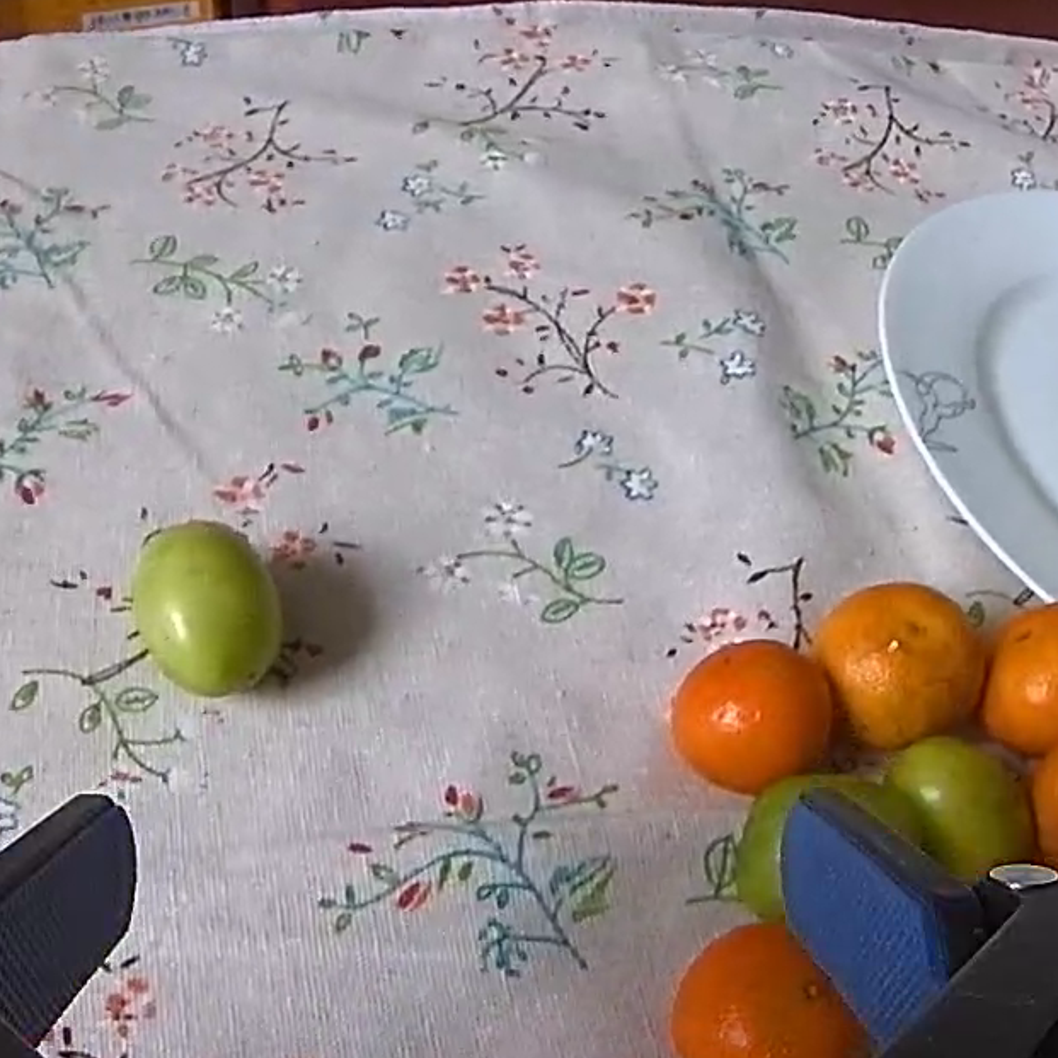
### With the least rotation, the arm should get the lone green fruit @ <205, 605> off the edge of the image. Should the camera yaw right or left?
right

### Could the gripper sweep through the whole right half of the photo and hit the lone green fruit @ <205, 605>?
no

